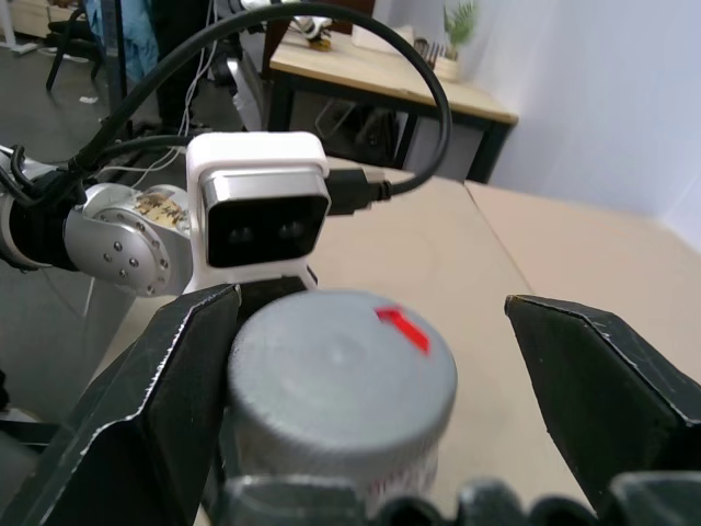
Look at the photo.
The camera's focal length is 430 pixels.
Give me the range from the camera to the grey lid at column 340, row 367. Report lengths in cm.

Around 8.9 cm

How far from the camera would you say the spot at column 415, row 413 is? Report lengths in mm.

Around 83 mm

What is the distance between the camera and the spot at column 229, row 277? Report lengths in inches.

Around 6.5 in

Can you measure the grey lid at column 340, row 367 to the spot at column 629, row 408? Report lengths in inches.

Around 2.0 in

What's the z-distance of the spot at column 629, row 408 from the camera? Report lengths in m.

Around 0.064 m

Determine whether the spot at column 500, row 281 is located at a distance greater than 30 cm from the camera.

Yes

